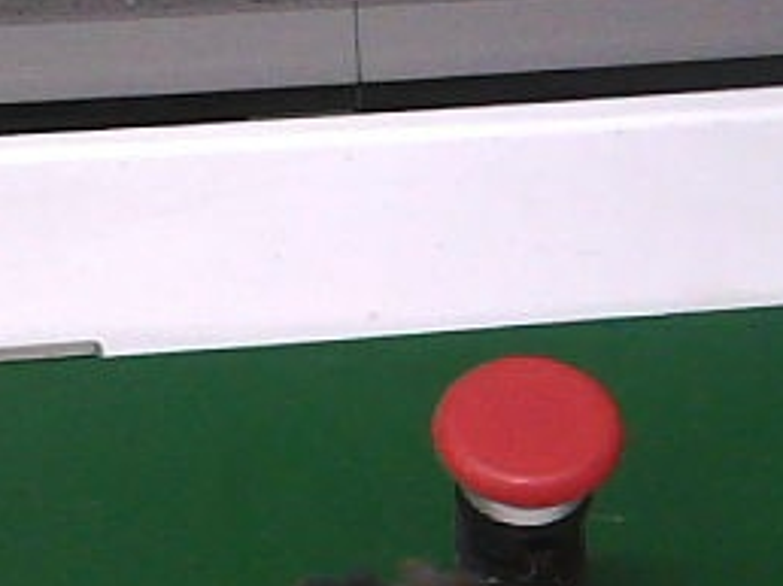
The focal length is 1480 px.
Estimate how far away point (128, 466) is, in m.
0.395
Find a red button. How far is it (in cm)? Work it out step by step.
Location: (526, 432)
Opposite edges: (439, 409), (619, 454)
Size in pixels = sqrt((619 - 439)**2 + (454 - 409)**2) = 186 px
Actual size ~ 3.8 cm
Distance = focal length * actual size / size in pixels = 1480 * 3.8 / 186 = 30.2 cm
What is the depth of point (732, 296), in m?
0.523
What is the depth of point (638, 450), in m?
0.390
